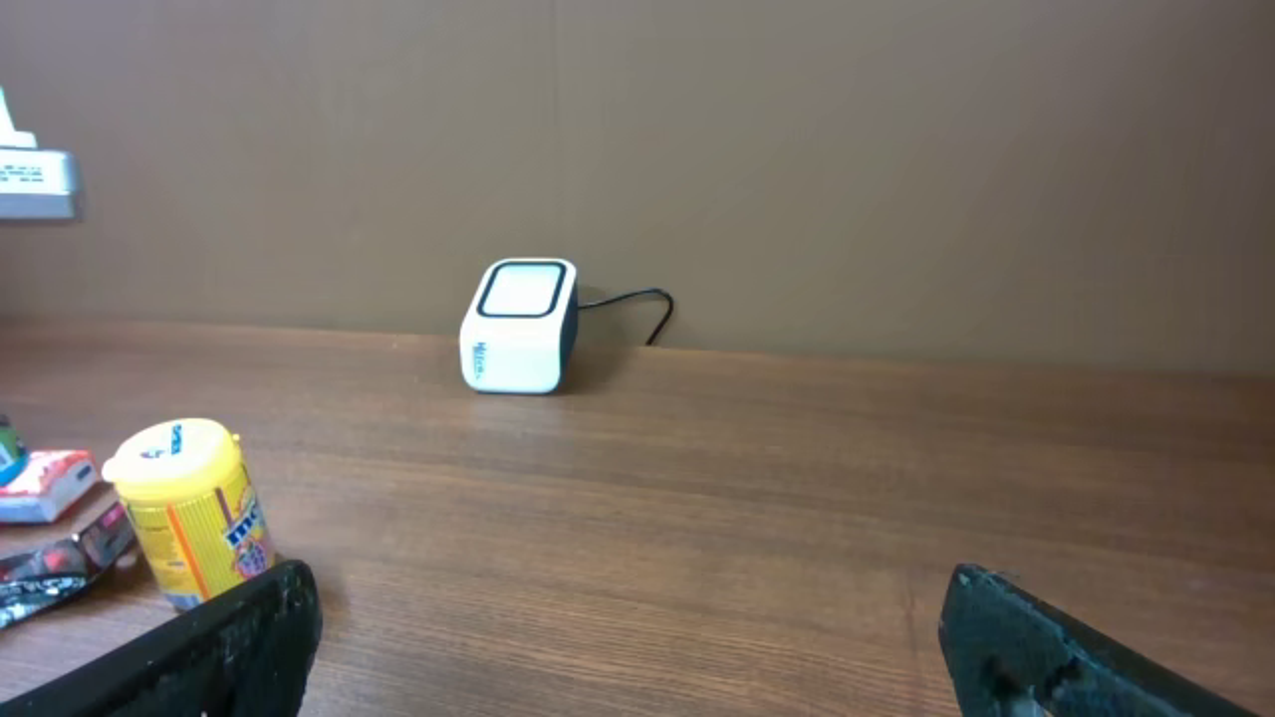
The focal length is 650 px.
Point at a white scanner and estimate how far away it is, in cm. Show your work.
Location: (524, 307)
Opposite edges: (461, 326), (576, 326)
Span in pixels = 576 - 461 = 115 px
True span ~ 10.0 cm
Depth = focal length * true span / span in pixels = 650 * 10.0 / 115 = 56.5 cm
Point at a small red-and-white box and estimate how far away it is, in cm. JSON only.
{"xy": [60, 475], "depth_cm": 43.2}
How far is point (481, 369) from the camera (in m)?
0.560
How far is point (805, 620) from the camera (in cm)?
33.2
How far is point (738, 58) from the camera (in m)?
0.548
